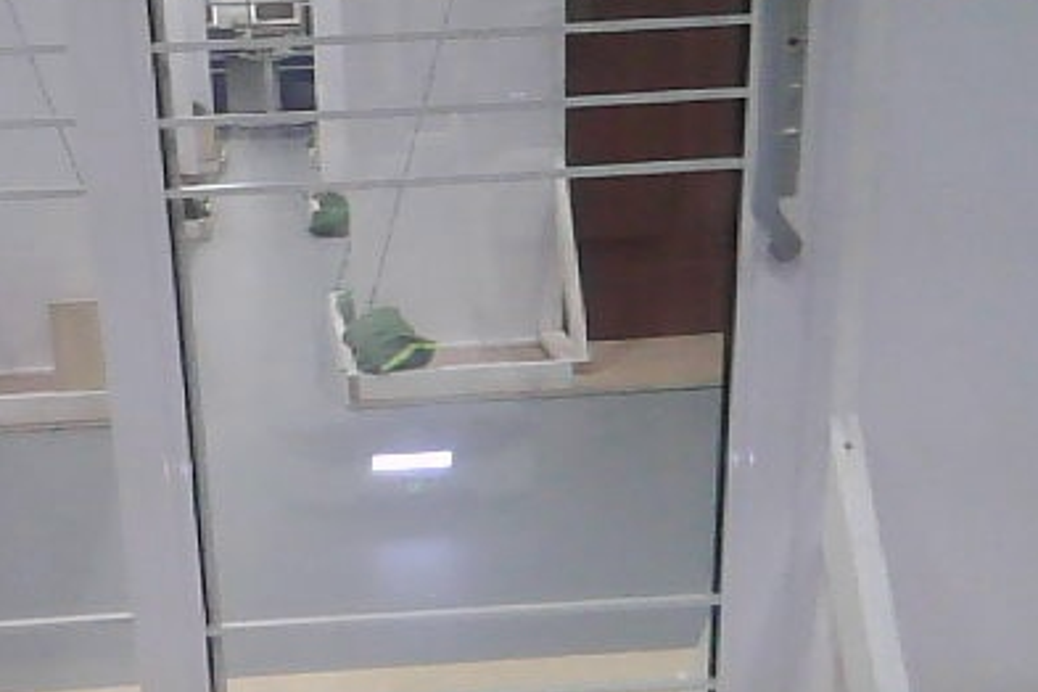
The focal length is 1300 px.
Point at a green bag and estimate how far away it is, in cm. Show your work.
Pixel: (381, 339)
Opposite edges: (348, 345), (416, 334)
Apparent size = √((416 − 348)² + (345 − 334)²) = 69 px
Actual size ≈ 7.0 cm
Depth = focal length × actual size / apparent size = 1300 × 7.0 / 69 = 131.9 cm
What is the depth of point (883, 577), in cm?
132.1
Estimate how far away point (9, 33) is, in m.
1.244
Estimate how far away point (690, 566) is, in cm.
142.7
